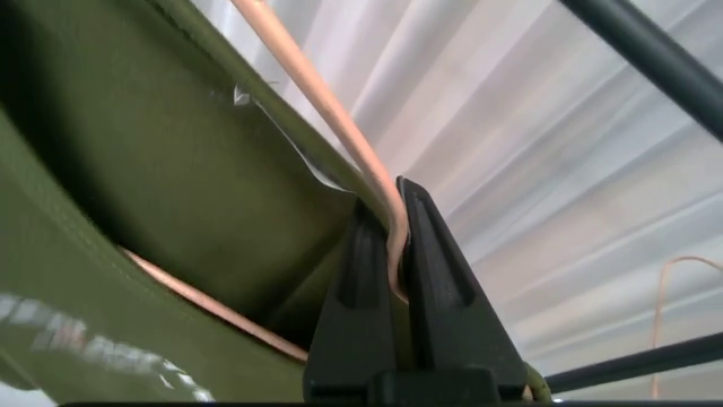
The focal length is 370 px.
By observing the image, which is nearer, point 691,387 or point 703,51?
point 703,51

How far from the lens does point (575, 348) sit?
48.04 inches

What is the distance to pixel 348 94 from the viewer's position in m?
1.190

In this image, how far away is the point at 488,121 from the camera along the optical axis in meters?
0.991

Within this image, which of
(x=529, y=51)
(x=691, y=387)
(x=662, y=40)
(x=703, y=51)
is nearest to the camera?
(x=662, y=40)

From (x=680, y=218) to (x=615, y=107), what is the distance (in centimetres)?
33.4

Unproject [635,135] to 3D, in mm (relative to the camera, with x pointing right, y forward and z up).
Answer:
(636, 822, 150)

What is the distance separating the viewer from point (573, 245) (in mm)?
1044

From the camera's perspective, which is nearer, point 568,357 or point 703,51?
point 703,51

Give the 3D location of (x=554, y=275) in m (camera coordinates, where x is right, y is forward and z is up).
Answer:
(0.611, 1.122, -0.230)

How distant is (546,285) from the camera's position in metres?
1.155

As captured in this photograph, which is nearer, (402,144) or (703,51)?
(703,51)

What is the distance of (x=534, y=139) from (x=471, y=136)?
16.7 cm

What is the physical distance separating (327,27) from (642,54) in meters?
0.980

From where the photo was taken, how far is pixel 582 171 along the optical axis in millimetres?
916

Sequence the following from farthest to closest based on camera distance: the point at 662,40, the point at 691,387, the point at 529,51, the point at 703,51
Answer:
the point at 691,387, the point at 529,51, the point at 703,51, the point at 662,40

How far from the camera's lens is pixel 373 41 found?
106.0 cm

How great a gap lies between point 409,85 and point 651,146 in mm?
615

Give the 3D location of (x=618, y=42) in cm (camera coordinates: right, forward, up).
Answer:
(20.6, 28.4, 12.5)

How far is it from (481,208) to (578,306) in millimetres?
448

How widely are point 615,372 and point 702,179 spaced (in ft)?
2.262

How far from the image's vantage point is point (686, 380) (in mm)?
1070

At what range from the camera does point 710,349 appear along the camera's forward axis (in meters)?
0.329
